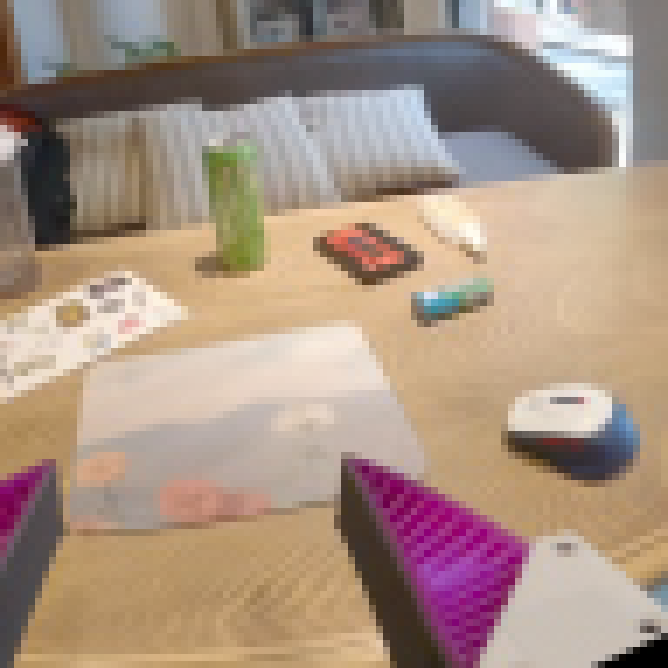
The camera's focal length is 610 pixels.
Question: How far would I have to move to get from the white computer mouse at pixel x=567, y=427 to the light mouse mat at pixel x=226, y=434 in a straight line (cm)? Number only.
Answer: 25.9

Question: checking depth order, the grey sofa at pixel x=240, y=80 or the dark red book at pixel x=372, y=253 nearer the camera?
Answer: dark red book

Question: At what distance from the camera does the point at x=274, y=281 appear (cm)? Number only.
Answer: 67.3

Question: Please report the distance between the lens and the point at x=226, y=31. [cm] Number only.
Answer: 257.7

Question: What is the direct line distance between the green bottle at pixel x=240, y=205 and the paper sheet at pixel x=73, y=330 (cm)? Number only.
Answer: 22.8

